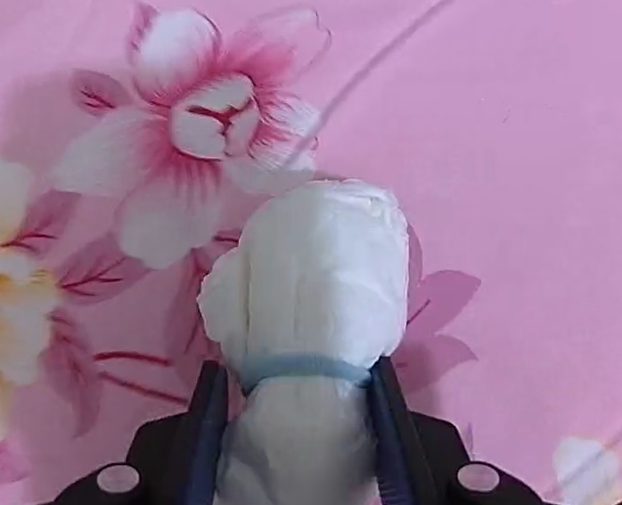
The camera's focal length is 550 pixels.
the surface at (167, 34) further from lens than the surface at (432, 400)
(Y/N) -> Y
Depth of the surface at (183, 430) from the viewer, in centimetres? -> Estimated at 9.1 cm.
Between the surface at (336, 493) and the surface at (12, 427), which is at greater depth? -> The surface at (12, 427) is further.
